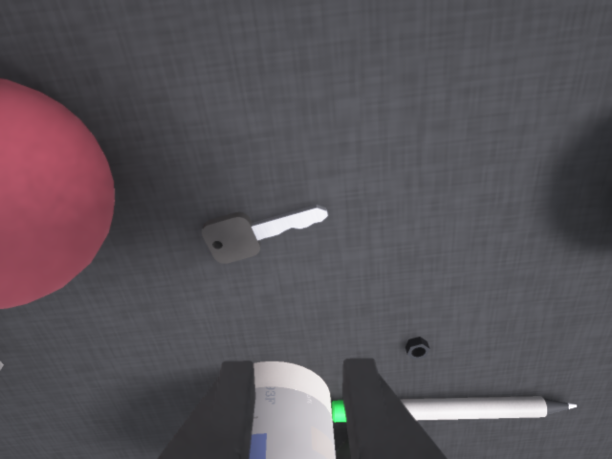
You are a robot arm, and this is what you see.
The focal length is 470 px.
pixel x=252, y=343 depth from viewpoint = 223 millimetres
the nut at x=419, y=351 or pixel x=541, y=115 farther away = the nut at x=419, y=351
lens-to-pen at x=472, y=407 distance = 243 millimetres
